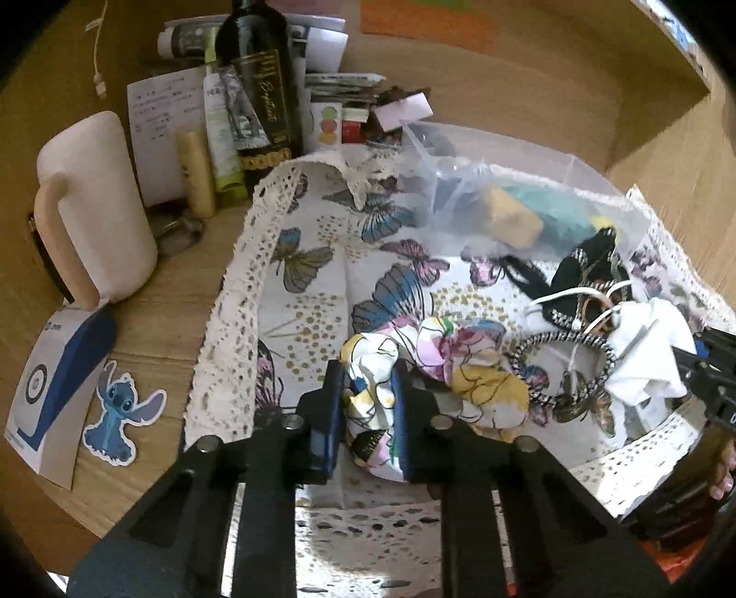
Input: Locate a dark bottle with one point.
Output: (261, 82)
Input: Where in the image can you see the butterfly cloth?
Output: (313, 294)
Input: How far is the floral scrunchie from where the picture was taken?
Output: 115 mm
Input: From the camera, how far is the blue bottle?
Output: No blue bottle in view
